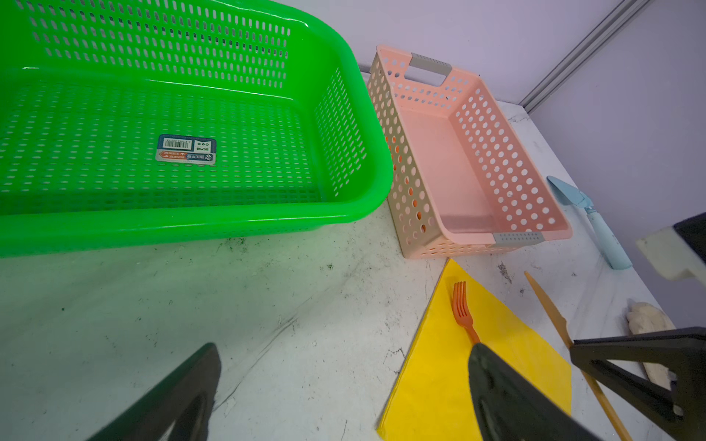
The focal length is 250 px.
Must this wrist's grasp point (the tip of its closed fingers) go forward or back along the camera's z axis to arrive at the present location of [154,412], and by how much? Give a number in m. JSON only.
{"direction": "back", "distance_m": 0.030}

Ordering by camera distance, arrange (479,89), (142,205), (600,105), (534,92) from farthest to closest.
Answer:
(534,92), (600,105), (479,89), (142,205)

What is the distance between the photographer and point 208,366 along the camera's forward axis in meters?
0.087

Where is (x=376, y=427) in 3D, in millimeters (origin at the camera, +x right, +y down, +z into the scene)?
(26, 171, 216)

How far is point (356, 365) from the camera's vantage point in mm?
233

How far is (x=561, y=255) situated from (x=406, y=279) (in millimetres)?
315

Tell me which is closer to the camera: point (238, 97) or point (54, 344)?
point (54, 344)

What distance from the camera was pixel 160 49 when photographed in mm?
271

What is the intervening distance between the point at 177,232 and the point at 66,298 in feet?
0.414

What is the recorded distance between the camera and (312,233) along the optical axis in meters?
0.280

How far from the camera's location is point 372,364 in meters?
0.239

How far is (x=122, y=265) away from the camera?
0.209 meters

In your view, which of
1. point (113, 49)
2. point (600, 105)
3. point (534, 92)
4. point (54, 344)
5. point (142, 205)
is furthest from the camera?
point (534, 92)

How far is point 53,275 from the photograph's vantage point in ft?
0.628

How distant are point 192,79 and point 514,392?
386 mm

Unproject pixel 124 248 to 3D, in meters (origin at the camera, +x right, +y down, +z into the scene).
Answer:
(-0.191, 0.026, 0.214)

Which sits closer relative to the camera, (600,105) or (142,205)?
(142,205)

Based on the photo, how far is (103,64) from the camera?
26.7 centimetres

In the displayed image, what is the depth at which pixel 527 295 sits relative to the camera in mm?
347

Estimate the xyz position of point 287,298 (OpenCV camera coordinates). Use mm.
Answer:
(-57, 74, 241)

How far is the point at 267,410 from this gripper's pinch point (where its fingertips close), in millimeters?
151

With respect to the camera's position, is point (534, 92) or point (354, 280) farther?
point (534, 92)

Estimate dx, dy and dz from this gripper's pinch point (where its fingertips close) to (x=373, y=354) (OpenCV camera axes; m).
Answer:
(0.027, 0.075, 0.149)

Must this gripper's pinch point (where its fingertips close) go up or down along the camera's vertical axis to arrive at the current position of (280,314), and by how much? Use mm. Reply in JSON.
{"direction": "down", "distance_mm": 34}

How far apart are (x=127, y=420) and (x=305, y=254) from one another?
20.5 centimetres

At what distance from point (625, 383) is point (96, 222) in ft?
1.234

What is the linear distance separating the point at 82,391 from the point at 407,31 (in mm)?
592
